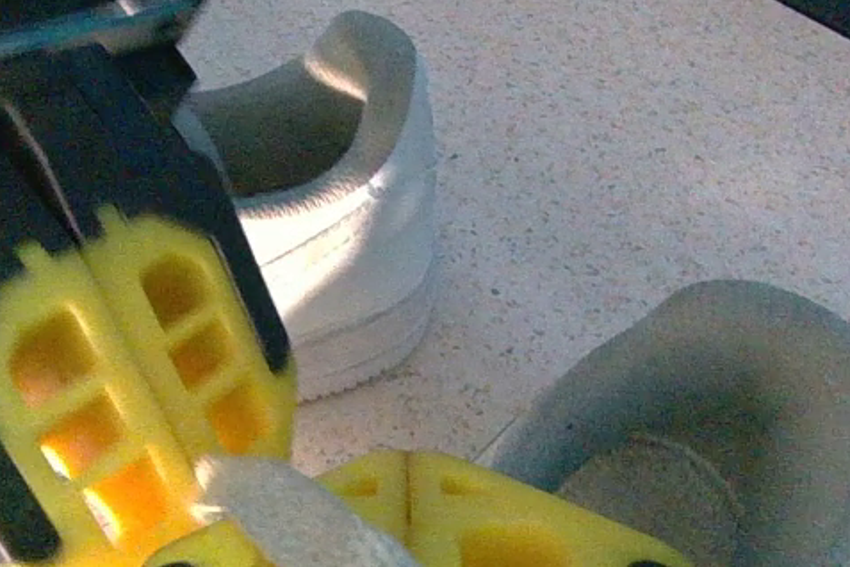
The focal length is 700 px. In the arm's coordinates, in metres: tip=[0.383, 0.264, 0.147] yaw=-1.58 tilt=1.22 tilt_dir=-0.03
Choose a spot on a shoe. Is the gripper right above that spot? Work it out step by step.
Shoe: pixel (319, 141)
Going straight down, the gripper lands: below the image
Error right in the image ≈ -0.024 m
Error up in the image ≈ 0.134 m
Image right, in the arm's axes = (cos(yaw), sin(yaw)) = (cos(-1.58), sin(-1.58)) = (-0.009, -1.000)
Image up, in the arm's axes = (-sin(yaw), cos(yaw)) = (1.000, -0.009)
Move = error right * image right + error up * image up = -0.024 * (-0.009, -1.000) + 0.134 * (1.000, -0.009) = (0.134, 0.023) m
Goal = tip + move = (0.383, 0.264) + (0.134, 0.023) = (0.517, 0.287) m
Length of the move = sqrt(0.134^2 + 0.023^2) = 0.136 m
Lined up (within 0.02 m)? 0.136 >= 0.02, so no
